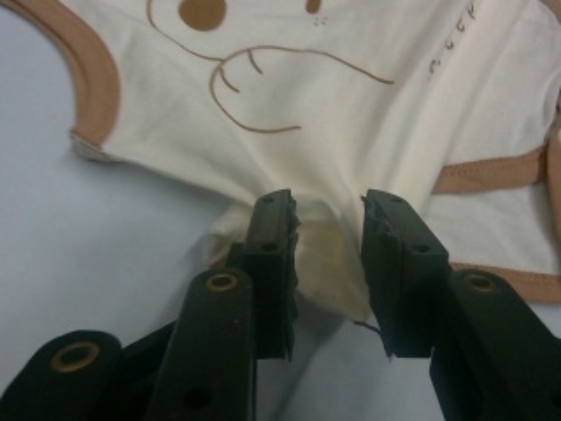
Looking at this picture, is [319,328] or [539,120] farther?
[539,120]

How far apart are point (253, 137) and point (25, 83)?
92 millimetres

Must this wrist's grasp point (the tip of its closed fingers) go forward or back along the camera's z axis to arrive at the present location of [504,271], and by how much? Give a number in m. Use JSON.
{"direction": "forward", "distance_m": 0.019}

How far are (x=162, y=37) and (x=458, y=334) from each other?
15.9cm

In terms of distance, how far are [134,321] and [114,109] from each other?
0.079 m

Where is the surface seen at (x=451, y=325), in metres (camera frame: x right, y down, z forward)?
(0.029, 0.020, 0.064)

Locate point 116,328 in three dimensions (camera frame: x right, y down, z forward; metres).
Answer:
(-0.048, 0.035, 0.113)

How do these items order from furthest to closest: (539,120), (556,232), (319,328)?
(539,120) → (556,232) → (319,328)

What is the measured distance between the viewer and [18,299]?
115 mm

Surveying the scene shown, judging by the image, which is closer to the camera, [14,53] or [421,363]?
[421,363]

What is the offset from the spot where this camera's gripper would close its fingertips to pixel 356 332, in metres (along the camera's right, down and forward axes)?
(0.010, 0.035, 0.005)

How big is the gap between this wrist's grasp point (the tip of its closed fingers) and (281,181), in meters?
0.019

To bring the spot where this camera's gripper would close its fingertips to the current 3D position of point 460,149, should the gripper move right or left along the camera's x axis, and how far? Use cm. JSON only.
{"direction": "right", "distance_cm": 5.9}

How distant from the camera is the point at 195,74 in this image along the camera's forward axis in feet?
0.509

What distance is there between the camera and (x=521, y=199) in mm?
143

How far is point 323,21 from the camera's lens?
176 millimetres

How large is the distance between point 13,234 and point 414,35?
0.182 m

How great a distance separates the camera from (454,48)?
0.574 ft

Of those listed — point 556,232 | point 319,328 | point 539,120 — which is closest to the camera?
point 319,328

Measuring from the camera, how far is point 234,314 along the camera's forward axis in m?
0.063

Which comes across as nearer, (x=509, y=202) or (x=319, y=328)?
(x=319, y=328)

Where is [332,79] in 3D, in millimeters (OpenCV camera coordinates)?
(22, -55, 159)

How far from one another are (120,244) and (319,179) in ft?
0.221

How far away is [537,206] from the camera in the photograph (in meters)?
0.143

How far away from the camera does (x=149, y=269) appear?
0.121 metres

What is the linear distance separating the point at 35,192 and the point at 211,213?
60 millimetres

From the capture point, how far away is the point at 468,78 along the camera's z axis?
0.553 feet
